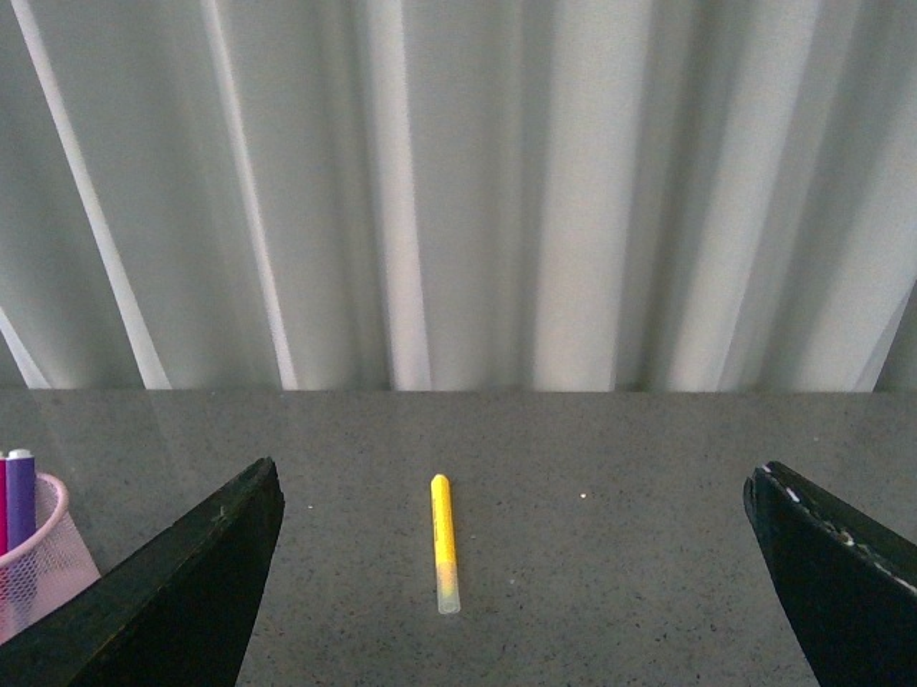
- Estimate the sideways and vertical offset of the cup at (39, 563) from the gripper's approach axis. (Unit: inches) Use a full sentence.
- To line the gripper up with the cup at (39, 563) in its own frame, it should move 10.6 inches to the left and 8.6 inches down.
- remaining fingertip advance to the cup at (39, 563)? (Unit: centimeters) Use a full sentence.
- For the fingertips to be even with the cup at (39, 563), the arm must advance 16.0 centimeters.
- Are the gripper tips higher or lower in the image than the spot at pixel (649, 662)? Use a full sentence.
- In the image, the gripper tips appear higher than the spot at pixel (649, 662).
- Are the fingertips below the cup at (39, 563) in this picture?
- No.
